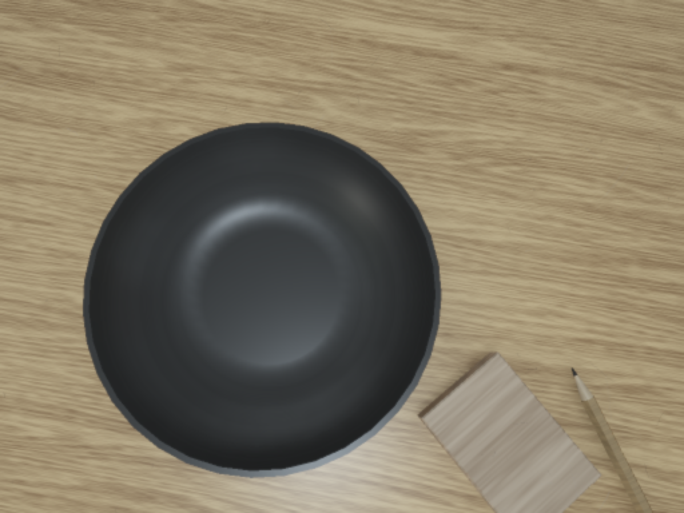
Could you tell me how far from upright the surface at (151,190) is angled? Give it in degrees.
35°.
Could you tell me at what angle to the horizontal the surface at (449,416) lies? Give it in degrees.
0°.
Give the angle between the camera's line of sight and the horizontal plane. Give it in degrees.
79°.
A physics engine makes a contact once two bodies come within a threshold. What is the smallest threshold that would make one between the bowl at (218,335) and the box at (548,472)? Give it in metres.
0.024 m.
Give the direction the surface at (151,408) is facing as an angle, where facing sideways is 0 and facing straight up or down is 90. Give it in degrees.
39°.
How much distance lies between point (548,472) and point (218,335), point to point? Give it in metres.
0.183 m.
